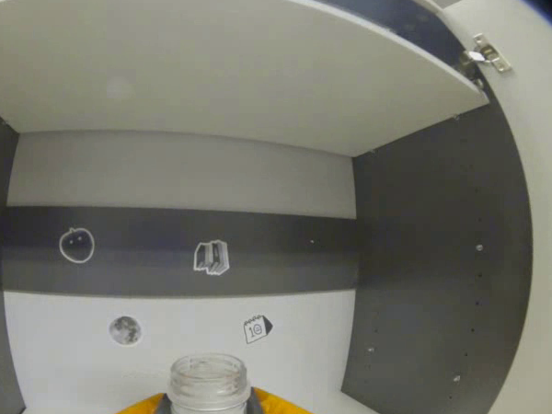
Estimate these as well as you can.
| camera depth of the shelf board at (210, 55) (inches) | 8.7 |
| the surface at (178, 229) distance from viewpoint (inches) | 13.1 |
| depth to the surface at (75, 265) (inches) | 10.7 |
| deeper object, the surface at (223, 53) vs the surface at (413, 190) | surface at (413, 190) |
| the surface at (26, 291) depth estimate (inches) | 9.3 |
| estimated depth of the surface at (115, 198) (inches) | 12.1 |
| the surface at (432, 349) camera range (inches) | 11.2 |
